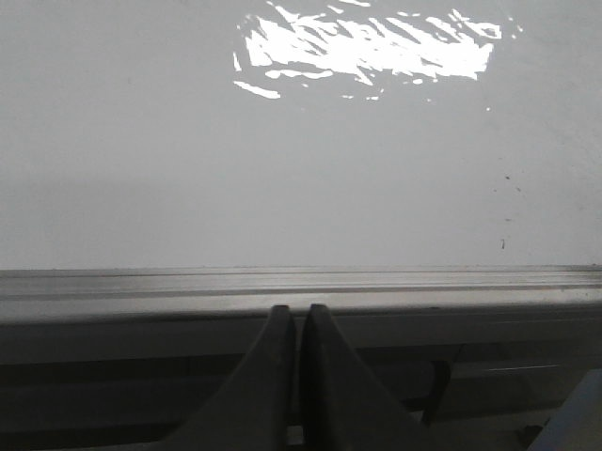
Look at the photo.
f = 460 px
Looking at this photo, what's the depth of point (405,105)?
Around 8.1 inches
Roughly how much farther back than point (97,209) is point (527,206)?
Around 1.5 inches
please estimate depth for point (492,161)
Around 8.2 inches
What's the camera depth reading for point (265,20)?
Around 7.8 inches
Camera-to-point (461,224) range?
Around 7.9 inches
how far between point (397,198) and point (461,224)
Around 1.2 inches
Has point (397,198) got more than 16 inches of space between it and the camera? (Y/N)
N
